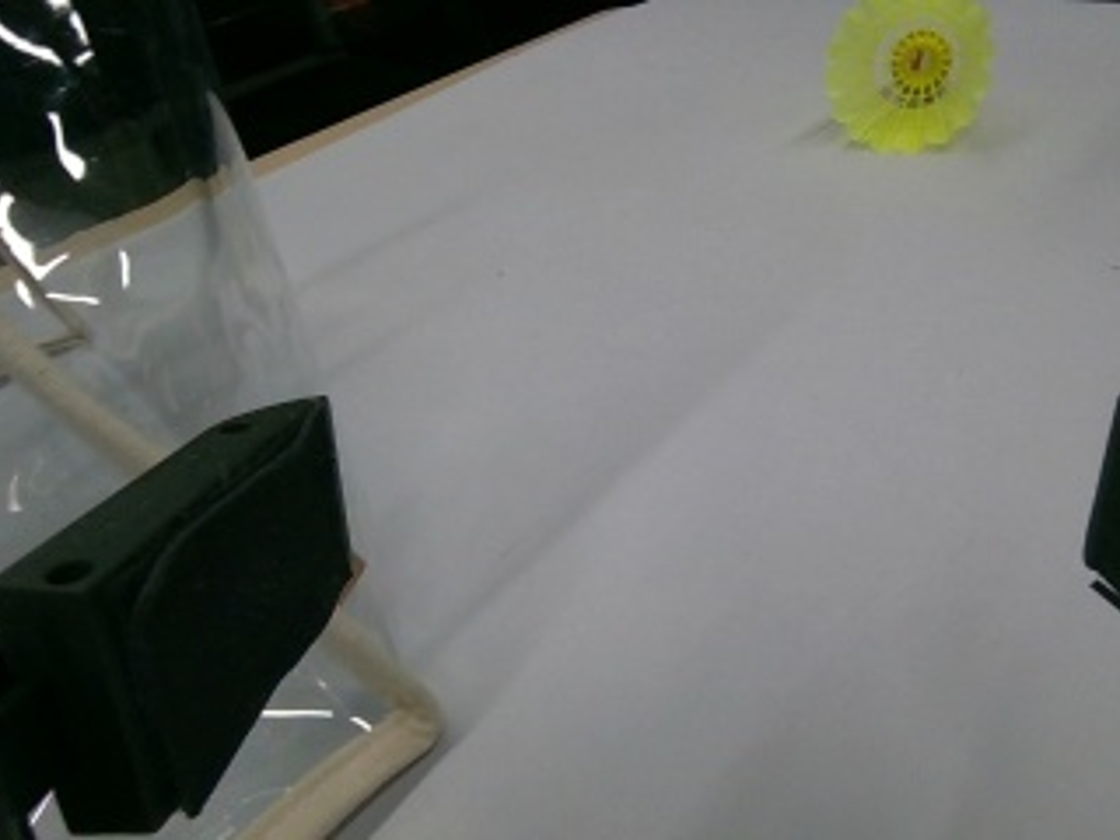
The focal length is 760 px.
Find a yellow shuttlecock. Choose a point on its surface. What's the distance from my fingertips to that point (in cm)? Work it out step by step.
Where the fingertips would meet: at (733, 434), depth ≈ 11.2 cm
Yellow shuttlecock: at (908, 47), depth ≈ 30.4 cm
Forward = object depth - fingertip depth = 30.4 - 11.2 = 19.2 cm
Right of the fingertips ≈ 8.8 cm
Down from the fingertips ≈ -15.2 cm
Distance = √(forward² + right² + down²) = √(19.2² + 8.8² + (-15.2)²) = 26.0 cm
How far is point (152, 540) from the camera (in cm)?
6.2
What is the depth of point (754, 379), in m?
0.22
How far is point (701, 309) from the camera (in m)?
0.25
